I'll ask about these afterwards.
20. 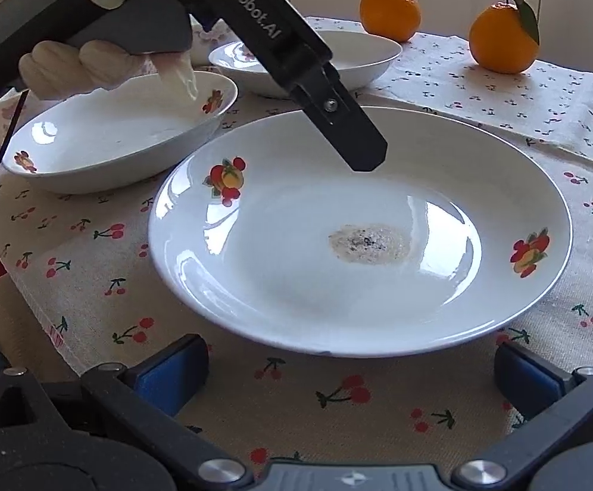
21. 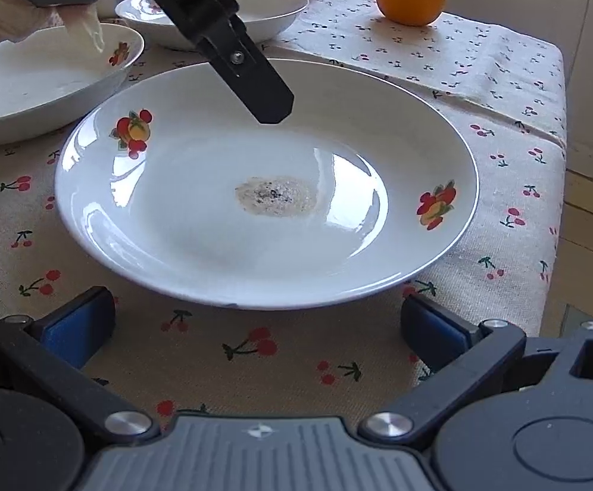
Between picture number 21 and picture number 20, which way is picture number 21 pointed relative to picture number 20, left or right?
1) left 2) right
2
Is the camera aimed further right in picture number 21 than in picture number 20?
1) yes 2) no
1
